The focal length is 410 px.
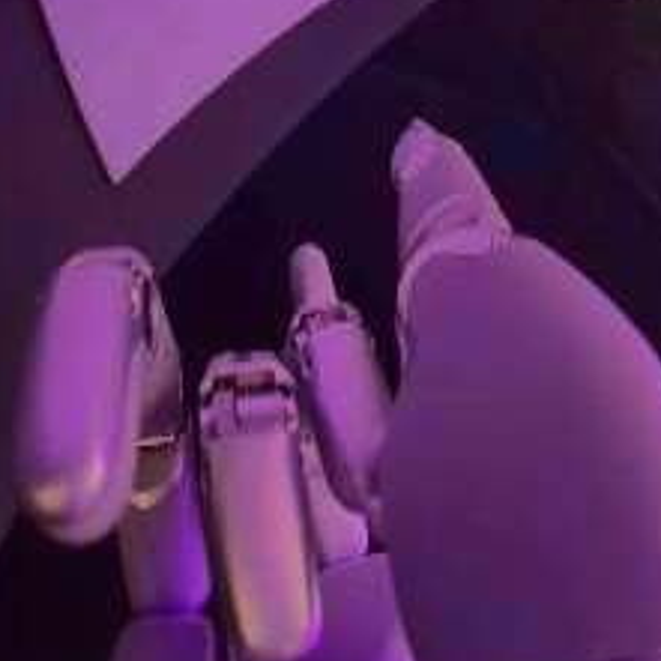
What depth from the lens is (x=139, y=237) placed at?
0.26 m

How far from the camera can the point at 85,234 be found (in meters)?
0.22

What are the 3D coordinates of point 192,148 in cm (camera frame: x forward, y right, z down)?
(25.8, -9.5, -9.5)

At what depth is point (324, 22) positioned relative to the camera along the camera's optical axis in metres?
0.29

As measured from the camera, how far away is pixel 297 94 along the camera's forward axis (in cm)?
33.4

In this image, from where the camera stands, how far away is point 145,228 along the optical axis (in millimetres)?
264

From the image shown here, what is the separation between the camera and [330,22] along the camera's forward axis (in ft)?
0.97

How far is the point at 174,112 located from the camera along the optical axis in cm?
21.7

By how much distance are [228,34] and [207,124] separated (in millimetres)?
57

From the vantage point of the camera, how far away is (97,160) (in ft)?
0.64

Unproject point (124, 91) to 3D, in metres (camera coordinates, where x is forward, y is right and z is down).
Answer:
(0.176, -0.104, -0.089)

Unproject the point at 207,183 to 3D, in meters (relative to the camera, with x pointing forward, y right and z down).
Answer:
(0.300, -0.096, -0.087)

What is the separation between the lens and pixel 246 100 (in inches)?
10.88
